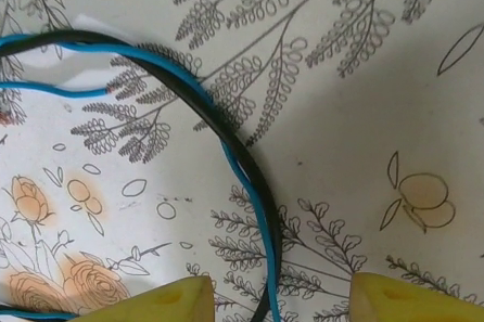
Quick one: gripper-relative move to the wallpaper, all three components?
Your fingertips get to the wallpaper if you move the hand 0.021 m right, 0.056 m up and 0.006 m forward.
